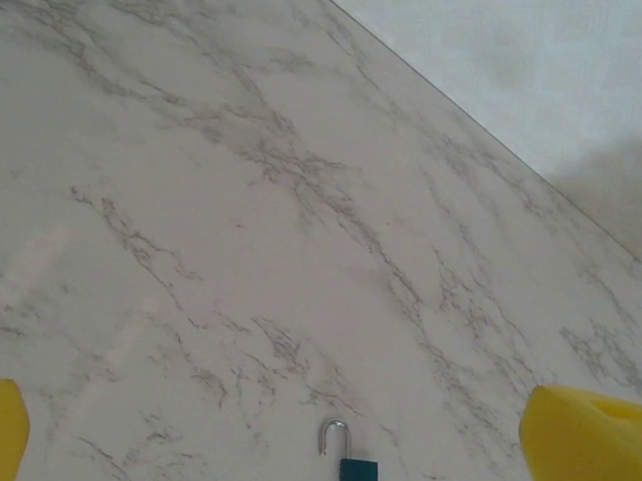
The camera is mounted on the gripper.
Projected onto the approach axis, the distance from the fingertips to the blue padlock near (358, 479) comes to 5.1 in.
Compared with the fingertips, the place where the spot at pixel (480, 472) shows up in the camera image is lower.
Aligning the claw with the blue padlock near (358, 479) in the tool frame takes 2.1 in right and 7.8 in down.
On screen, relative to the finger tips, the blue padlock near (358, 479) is lower.
